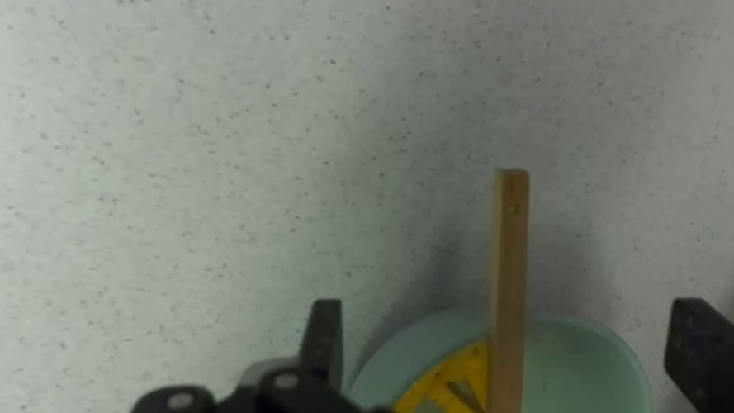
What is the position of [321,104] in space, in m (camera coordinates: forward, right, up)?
(0.281, -0.021, 0.047)

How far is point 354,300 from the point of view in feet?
1.035

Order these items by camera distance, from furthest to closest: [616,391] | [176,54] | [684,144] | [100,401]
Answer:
[684,144] > [616,391] > [100,401] > [176,54]

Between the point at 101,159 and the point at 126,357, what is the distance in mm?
94

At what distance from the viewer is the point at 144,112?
25.8cm

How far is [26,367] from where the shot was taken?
271 mm

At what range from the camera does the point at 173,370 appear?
0.293 metres

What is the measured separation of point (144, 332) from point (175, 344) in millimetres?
16

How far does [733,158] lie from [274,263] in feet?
0.961

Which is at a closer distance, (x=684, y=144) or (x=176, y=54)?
(x=176, y=54)

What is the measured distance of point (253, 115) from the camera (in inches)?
10.73

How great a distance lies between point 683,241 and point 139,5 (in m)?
0.339

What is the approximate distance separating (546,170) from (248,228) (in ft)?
0.543

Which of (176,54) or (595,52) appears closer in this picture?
(176,54)

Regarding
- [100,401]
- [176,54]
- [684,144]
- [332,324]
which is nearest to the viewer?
[332,324]

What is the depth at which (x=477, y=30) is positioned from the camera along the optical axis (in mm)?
297

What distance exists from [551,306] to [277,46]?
0.219 metres

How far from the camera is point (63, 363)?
275mm

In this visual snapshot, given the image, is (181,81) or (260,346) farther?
(260,346)

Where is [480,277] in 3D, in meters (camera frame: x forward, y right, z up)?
(0.338, 0.064, -0.040)

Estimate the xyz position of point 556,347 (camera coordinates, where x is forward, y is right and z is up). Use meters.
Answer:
(0.311, 0.099, -0.074)

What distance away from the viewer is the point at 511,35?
304mm

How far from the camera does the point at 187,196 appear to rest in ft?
0.895
